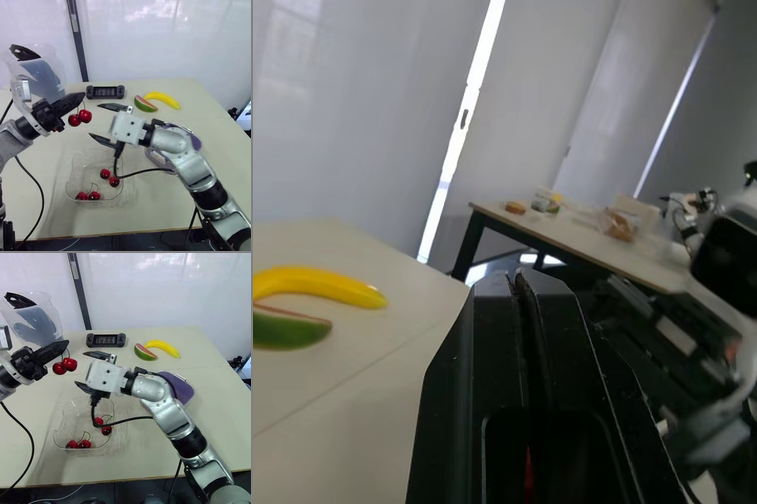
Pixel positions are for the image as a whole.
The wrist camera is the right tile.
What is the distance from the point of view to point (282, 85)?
743mm

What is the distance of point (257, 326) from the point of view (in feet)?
1.34

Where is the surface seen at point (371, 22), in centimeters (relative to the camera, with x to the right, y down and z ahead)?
(-29.0, -49.9, 86.7)

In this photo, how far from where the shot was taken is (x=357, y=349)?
472 mm

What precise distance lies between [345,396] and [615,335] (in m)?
0.31

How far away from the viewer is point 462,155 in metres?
1.41

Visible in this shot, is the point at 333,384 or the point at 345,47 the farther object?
the point at 345,47

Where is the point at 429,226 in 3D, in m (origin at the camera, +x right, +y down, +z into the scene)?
(-0.258, -0.090, 1.404)

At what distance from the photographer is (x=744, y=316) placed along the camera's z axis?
0.624 ft

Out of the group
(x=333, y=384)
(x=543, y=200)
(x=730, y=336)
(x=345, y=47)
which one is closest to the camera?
(x=730, y=336)

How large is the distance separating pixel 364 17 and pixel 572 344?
0.98 m

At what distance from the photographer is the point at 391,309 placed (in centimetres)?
58.4

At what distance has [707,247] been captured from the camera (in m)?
0.19

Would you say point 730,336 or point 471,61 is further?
point 471,61

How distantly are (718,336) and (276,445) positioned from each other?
331 millimetres

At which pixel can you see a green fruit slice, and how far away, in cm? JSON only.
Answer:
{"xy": [264, 320], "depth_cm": 41.0}

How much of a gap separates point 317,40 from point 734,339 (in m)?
0.87

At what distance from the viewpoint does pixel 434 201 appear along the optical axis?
1383mm
